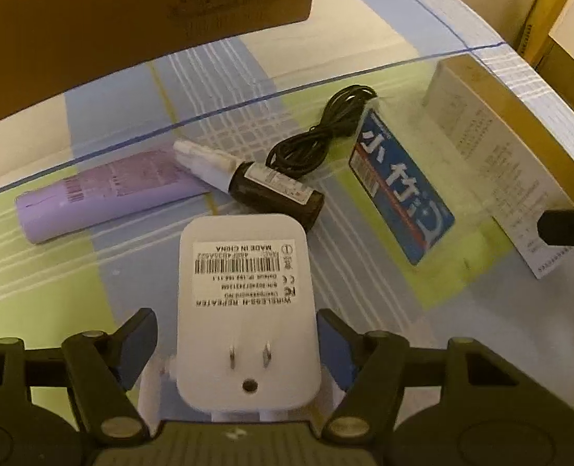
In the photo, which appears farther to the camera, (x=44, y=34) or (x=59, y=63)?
(x=59, y=63)

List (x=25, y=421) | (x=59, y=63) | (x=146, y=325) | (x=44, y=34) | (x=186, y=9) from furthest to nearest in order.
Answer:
(x=186, y=9) > (x=59, y=63) > (x=44, y=34) > (x=146, y=325) > (x=25, y=421)

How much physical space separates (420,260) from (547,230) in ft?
0.254

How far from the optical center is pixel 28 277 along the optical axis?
0.586 ft

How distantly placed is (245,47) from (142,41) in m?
0.082

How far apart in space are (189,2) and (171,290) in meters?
0.201

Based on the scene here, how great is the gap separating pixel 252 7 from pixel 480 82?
0.592 ft

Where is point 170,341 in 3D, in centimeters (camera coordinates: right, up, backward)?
(-5.6, -5.3, -17.7)

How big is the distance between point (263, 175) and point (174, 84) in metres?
0.115

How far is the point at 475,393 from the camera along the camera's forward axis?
0.069m

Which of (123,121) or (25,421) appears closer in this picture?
(25,421)

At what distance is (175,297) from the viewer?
0.188 meters

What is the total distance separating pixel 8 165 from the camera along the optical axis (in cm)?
20.8

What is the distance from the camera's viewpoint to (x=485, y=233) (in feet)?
0.750

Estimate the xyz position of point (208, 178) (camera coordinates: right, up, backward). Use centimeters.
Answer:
(-4.2, 3.0, -20.5)

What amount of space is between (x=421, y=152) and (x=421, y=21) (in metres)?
0.250

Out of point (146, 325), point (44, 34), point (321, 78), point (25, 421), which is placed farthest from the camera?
point (321, 78)

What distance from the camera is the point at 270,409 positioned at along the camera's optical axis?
0.124m

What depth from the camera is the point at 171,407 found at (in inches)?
6.36

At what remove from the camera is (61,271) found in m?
0.184

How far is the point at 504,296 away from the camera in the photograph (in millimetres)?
209

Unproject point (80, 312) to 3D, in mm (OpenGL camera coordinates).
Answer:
(-105, -42, -176)
